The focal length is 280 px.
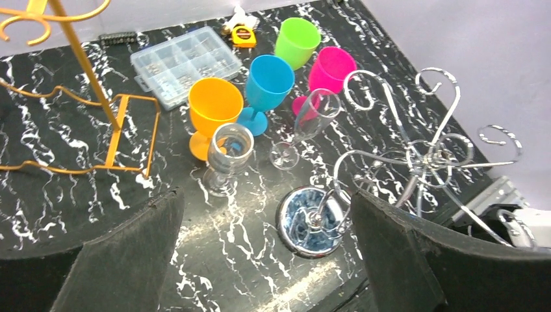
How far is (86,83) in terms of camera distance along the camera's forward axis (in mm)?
570

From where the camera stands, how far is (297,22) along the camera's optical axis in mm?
576

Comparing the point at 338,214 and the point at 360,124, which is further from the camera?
the point at 360,124

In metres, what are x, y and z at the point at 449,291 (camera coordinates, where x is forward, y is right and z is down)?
(0.069, 0.045, 0.033)

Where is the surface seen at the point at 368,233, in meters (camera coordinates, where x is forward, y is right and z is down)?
(0.125, 0.043, 0.033)

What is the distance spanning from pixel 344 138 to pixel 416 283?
630mm

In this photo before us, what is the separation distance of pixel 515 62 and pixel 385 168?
0.398 m

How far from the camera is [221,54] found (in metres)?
0.648

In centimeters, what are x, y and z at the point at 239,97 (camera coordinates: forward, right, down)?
(46.0, -5.1, -10.1)

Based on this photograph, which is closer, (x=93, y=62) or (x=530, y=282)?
(x=530, y=282)

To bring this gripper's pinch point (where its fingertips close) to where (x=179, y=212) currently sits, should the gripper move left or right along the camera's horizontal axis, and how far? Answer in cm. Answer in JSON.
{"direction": "left", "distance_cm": 4.6}

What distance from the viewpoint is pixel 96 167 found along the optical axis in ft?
1.535

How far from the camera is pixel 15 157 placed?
0.482m

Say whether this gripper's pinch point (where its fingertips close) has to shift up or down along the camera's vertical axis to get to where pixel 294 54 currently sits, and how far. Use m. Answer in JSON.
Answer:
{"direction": "up", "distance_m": 0.225}

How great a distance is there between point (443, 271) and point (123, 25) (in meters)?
0.744

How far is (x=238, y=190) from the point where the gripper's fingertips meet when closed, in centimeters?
42.4

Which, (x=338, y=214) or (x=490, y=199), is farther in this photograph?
(x=490, y=199)

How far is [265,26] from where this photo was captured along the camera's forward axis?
0.776 metres

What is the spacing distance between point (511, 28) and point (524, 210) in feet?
1.415

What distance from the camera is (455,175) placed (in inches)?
29.23

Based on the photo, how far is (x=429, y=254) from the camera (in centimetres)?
7.7

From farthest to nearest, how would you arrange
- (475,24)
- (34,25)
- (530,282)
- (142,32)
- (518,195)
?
(518,195)
(475,24)
(142,32)
(34,25)
(530,282)

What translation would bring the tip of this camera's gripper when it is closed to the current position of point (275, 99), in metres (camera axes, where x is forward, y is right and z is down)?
(0.352, 0.012, -0.122)

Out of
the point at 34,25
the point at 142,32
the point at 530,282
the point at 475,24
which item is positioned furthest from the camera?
the point at 475,24

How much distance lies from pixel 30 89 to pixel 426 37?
991 millimetres

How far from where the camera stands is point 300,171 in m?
0.623

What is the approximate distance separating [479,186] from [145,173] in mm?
834
